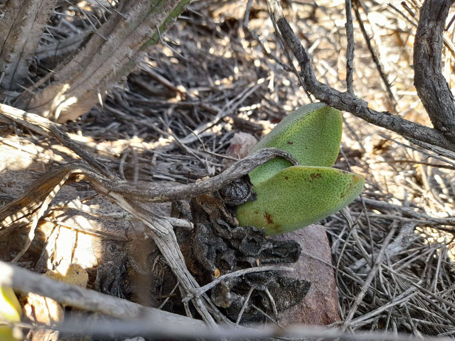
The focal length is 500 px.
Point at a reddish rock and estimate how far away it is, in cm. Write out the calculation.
Pixel: (318, 278)
Endpoints: (311, 225), (314, 324)
Size in pixels = √((314 − 311)² + (324 − 225)²) = 99 px
True size ≈ 6.2 cm
Depth = focal length × true size ÷ size in pixels = 500 × 6.2 ÷ 99 = 31.3 cm
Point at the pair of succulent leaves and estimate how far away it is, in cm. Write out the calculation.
Pixel: (303, 179)
Endpoints: (269, 234), (333, 108)
Size in pixels = √((333 − 269)² + (234 − 108)²) = 141 px
True size ≈ 8.2 cm
Depth = focal length × true size ÷ size in pixels = 500 × 8.2 ÷ 141 = 29.1 cm
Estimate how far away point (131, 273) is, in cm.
27.6
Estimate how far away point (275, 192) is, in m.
0.281
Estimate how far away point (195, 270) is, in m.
0.277
